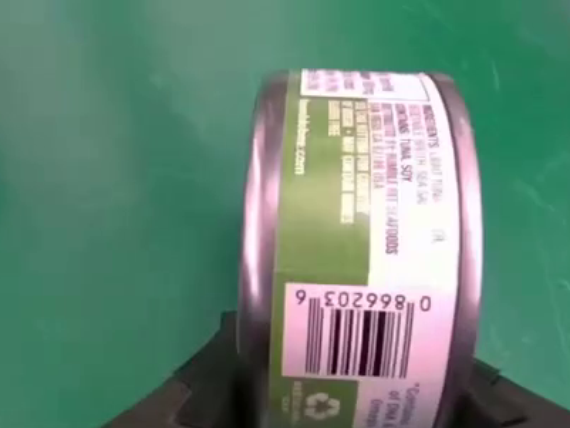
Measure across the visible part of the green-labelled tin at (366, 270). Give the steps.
Actual size ≈ 3.5 cm
Endpoints: (240, 265), (480, 276)
Size in the image = √((480 − 240)² + (276 − 265)²) = 240 px
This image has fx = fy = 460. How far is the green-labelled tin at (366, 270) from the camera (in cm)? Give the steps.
Depth = focal length × actual size ÷ size in the image = 460 × 3.5 ÷ 240 = 6.7 cm
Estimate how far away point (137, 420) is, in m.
0.060
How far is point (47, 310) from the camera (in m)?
0.142
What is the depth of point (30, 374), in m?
0.135
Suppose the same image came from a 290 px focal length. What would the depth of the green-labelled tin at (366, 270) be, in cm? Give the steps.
Depth = focal length × actual size ÷ size in the image = 290 × 3.5 ÷ 240 = 4.2 cm
